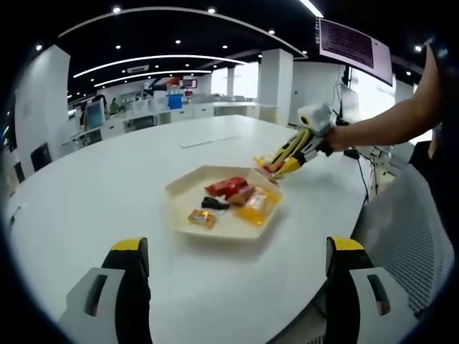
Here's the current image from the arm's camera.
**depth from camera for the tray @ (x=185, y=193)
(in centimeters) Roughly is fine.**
About 30 cm.

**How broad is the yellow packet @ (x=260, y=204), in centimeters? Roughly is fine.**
I'd say 4 cm.

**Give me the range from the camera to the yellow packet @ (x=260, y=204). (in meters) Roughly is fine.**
0.25 m from the camera.

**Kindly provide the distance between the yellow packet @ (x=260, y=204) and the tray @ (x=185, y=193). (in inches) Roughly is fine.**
roughly 6 in

